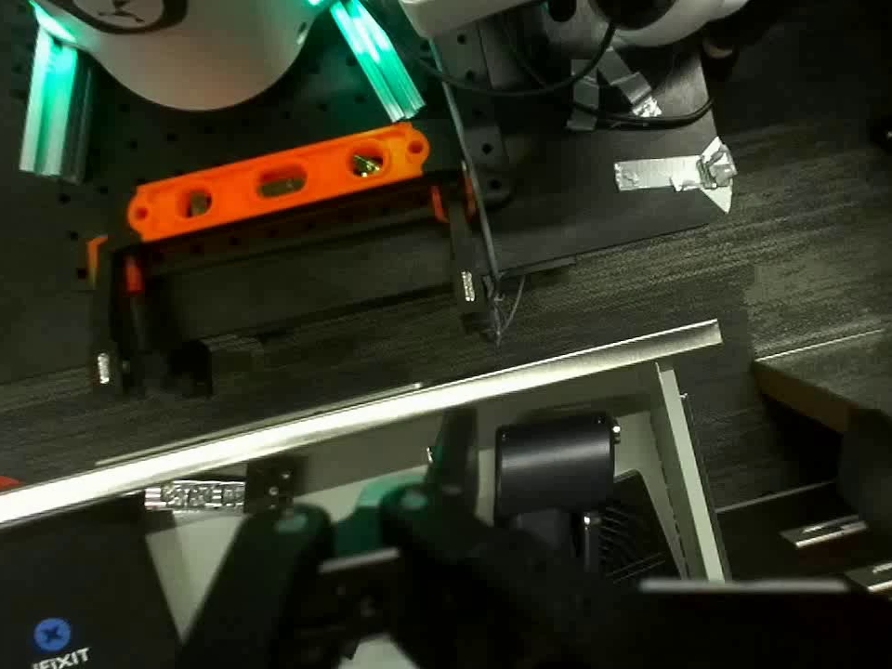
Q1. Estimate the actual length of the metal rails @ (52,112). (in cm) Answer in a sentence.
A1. The real-world length of the metal rails @ (52,112) comes to approximately 8.4 cm.

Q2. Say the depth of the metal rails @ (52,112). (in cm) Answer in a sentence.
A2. Seen from the camera, the metal rails @ (52,112) lies at a depth of 42.8 cm.

